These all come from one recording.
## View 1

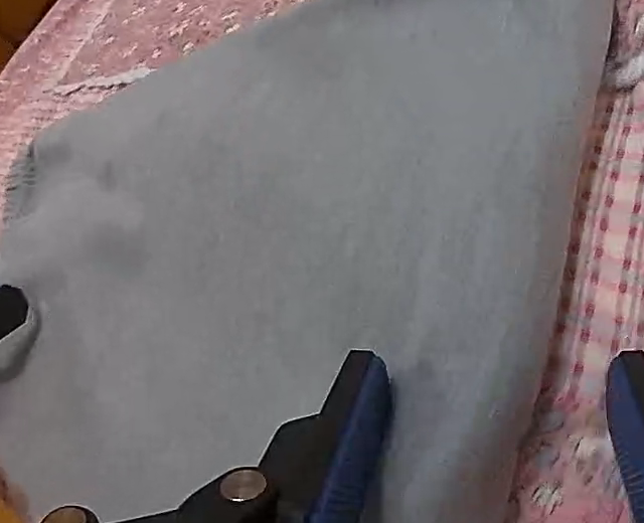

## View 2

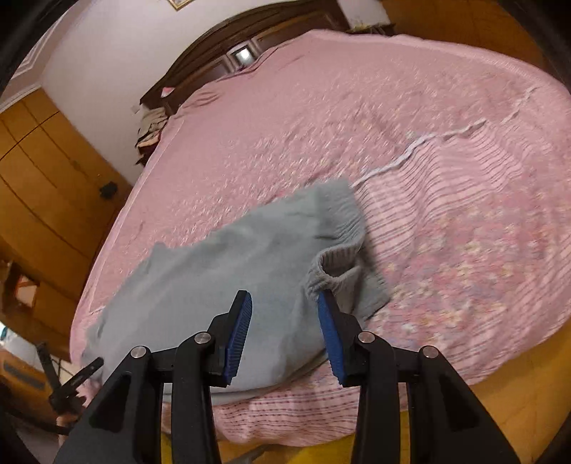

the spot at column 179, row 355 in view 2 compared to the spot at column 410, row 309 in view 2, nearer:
the spot at column 179, row 355 in view 2
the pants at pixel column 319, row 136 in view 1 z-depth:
158 mm
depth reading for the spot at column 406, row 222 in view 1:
130 mm
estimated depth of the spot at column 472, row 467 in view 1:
99 mm
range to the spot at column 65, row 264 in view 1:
224 mm
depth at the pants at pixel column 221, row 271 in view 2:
202 mm
